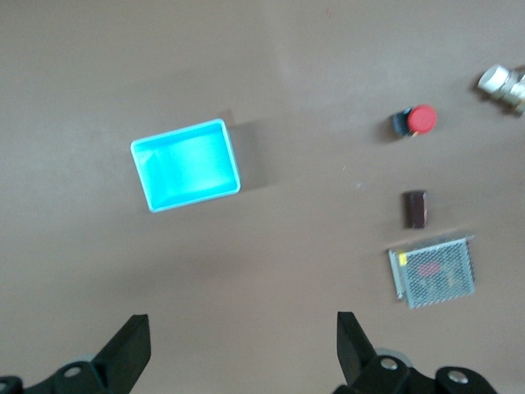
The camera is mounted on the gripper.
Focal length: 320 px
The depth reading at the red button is 442 mm.
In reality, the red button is 40 mm wide.
